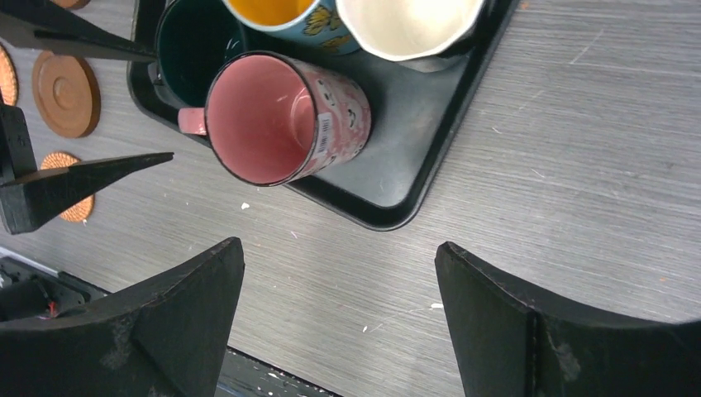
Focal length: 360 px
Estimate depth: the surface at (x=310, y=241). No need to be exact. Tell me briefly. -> Estimated at 377 millimetres.
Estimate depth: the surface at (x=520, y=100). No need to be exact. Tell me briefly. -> Estimated at 279 millimetres.
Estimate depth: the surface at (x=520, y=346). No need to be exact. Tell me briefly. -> Estimated at 78 millimetres.
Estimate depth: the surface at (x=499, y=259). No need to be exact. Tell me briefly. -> Estimated at 313 millimetres.
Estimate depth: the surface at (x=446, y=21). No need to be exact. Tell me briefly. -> Estimated at 279 millimetres.
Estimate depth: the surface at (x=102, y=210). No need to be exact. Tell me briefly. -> Estimated at 483 millimetres.
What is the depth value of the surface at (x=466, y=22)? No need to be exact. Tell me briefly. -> Depth: 181 millimetres.
